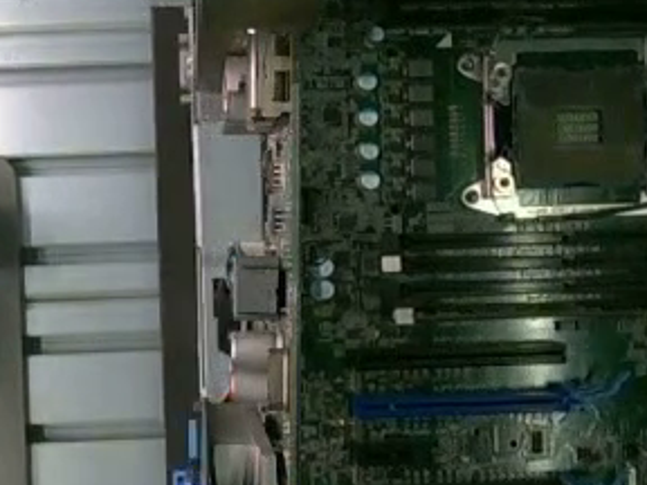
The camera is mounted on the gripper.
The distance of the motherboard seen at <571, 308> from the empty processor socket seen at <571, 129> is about 0.077 m.
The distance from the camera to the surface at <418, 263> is 0.385 m.
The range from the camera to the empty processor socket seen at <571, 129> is 0.396 m.
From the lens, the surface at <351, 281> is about 0.382 m away.
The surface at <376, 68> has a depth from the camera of 0.386 m.
